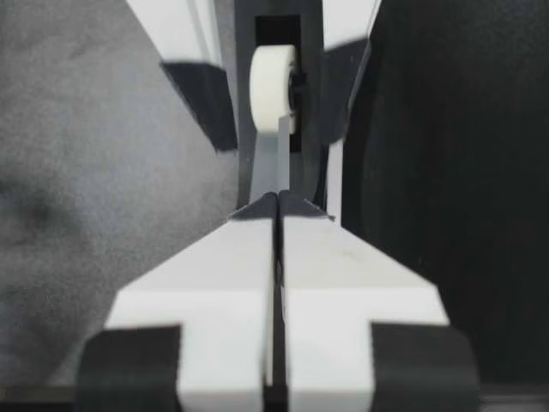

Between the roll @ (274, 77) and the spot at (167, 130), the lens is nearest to the roll @ (274, 77).
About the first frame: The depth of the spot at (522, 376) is 332mm.
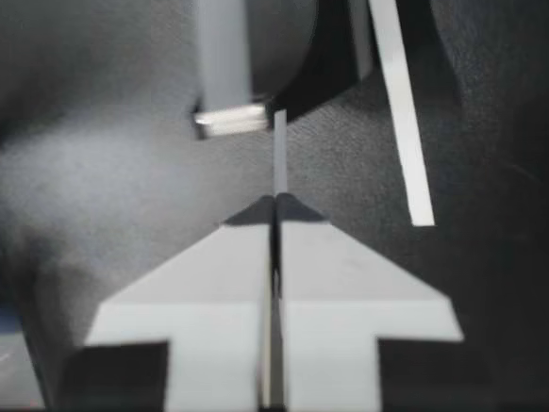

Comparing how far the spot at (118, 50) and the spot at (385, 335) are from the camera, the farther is the spot at (118, 50).
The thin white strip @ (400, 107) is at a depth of 228mm.
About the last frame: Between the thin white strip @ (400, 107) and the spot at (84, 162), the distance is 191mm.
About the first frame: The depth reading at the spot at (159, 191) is 398mm.
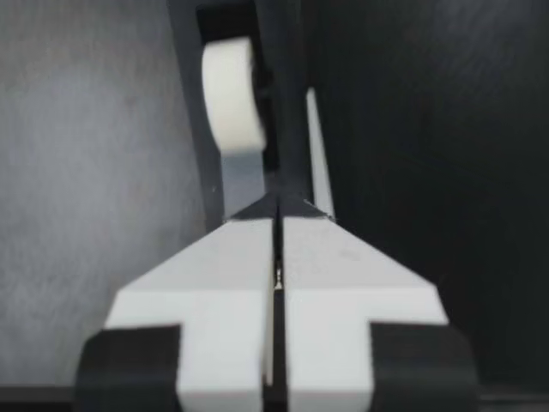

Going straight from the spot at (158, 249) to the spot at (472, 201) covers 172mm.
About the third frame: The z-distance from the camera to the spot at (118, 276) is 310mm.
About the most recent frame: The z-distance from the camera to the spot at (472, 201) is 285mm.
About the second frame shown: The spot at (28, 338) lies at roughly 425mm from the camera.
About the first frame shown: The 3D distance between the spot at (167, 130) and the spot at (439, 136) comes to 189mm.
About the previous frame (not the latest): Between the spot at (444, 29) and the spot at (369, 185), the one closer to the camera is the spot at (444, 29).
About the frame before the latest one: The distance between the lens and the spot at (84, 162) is 339mm.
